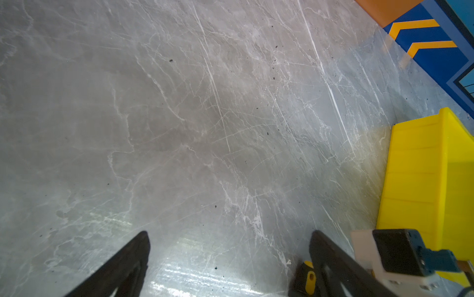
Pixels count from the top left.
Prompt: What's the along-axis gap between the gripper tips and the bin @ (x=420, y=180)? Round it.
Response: 15 cm

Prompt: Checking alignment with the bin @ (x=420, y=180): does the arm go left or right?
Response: right

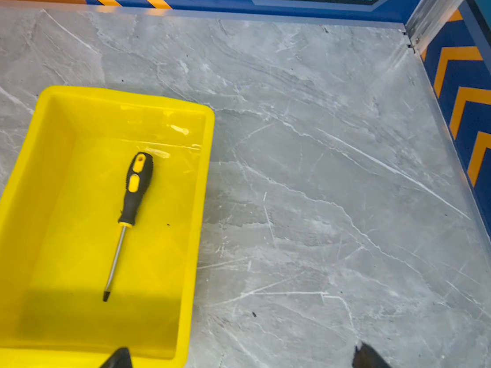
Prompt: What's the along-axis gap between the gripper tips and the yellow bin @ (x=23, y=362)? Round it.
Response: 8 cm

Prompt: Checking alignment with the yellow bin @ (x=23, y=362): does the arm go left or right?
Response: left

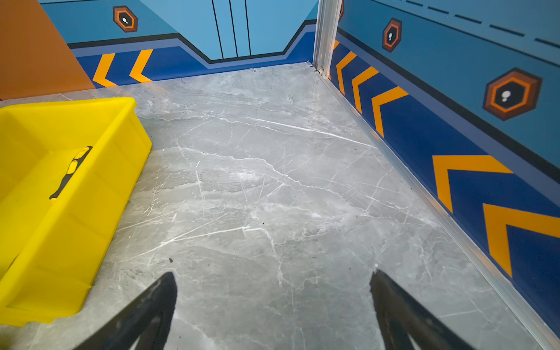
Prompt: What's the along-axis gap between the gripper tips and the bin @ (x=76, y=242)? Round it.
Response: 7 cm

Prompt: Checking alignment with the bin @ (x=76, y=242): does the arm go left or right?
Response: left

